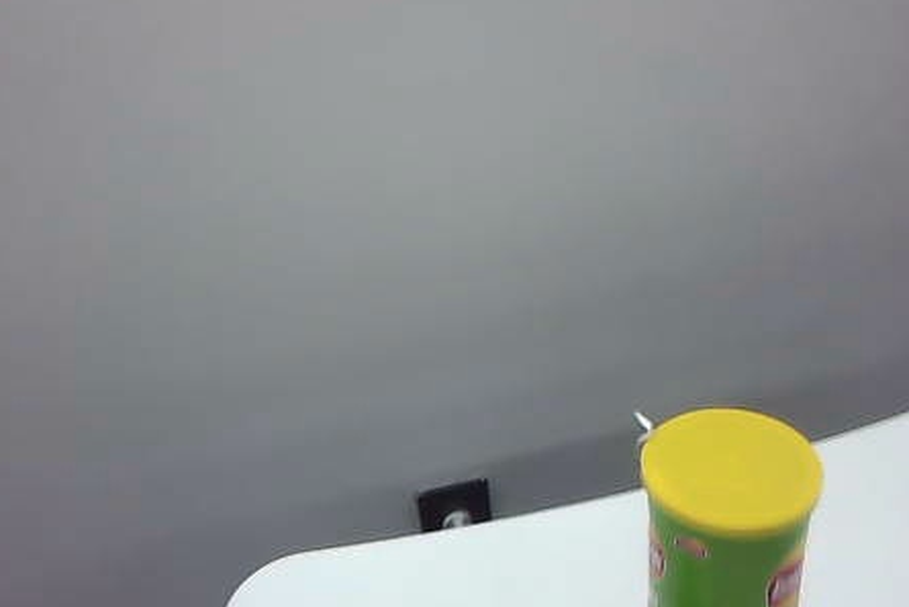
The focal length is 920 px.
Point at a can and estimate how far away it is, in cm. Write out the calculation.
Location: (732, 477)
Opposite edges: (650, 606), (795, 606)
Size in pixels = 795 - 650 = 145 px
Physical size ~ 6.2 cm
Distance = focal length * physical size / size in pixels = 920 * 6.2 / 145 = 39.3 cm
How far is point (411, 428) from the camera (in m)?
1.02
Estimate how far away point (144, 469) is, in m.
0.97
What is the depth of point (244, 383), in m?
0.94
